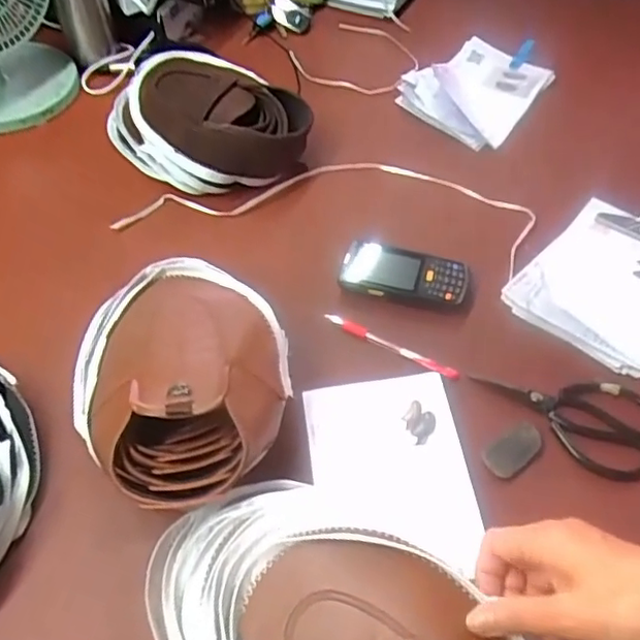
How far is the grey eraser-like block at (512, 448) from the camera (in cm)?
62.6
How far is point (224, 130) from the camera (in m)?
0.851
